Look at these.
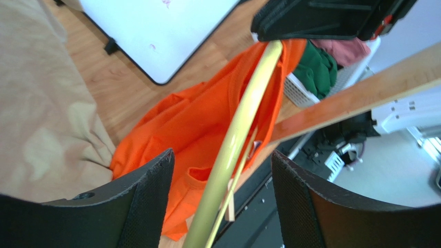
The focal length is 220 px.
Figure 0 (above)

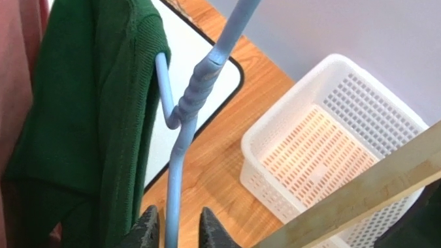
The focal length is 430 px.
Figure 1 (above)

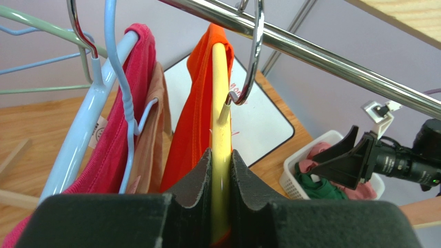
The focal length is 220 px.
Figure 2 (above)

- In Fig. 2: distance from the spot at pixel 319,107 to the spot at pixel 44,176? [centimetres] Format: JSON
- {"answer_cm": 94.4}
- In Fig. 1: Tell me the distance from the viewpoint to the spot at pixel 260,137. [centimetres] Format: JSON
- {"answer_cm": 67.5}
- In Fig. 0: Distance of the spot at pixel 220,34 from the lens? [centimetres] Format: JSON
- {"answer_cm": 58.8}
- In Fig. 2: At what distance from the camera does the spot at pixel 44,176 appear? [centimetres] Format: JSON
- {"answer_cm": 51.9}
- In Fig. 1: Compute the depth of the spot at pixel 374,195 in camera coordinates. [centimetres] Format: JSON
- {"answer_cm": 31.3}
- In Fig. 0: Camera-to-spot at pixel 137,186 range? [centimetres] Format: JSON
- {"answer_cm": 8.6}
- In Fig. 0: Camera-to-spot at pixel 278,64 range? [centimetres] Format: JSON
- {"answer_cm": 16.9}
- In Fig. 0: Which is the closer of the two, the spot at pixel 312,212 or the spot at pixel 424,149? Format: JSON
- {"answer": "spot at pixel 312,212"}
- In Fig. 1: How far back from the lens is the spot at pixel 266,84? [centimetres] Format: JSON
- {"answer_cm": 86.4}
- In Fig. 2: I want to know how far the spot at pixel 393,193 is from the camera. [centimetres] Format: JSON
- {"answer_cm": 78.5}
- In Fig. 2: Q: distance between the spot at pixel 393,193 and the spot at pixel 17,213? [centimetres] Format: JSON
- {"answer_cm": 108.6}
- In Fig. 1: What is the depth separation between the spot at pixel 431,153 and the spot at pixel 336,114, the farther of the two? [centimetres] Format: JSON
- {"answer_cm": 58.2}
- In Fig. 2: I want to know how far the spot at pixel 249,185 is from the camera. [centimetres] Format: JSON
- {"answer_cm": 8.9}
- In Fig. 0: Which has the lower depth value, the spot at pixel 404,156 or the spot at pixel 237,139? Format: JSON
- {"answer": "spot at pixel 237,139"}
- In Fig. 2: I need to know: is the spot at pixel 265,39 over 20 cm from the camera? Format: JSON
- {"answer": false}
